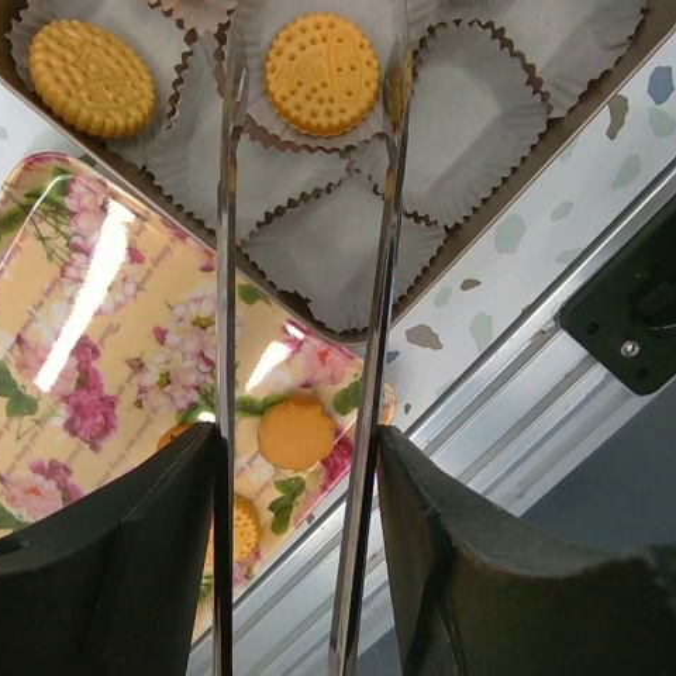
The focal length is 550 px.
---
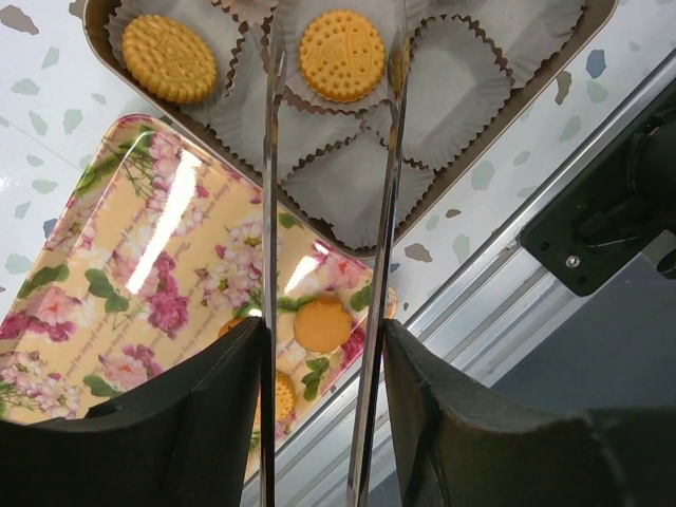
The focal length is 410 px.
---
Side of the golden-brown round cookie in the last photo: left.
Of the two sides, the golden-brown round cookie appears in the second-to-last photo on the left.
